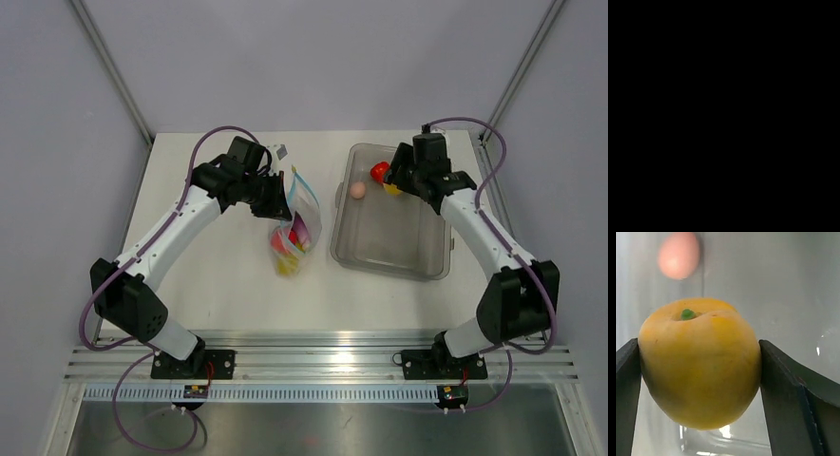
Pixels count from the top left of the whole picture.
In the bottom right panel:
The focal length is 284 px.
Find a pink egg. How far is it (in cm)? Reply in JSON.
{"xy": [680, 253], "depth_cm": 30.6}
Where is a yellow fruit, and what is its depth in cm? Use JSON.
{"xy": [700, 360], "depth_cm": 11.2}
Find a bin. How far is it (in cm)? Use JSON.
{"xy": [795, 299], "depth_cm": 30.8}
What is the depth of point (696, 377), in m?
0.112
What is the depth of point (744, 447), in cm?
33.3
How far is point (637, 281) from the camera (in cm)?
37.4
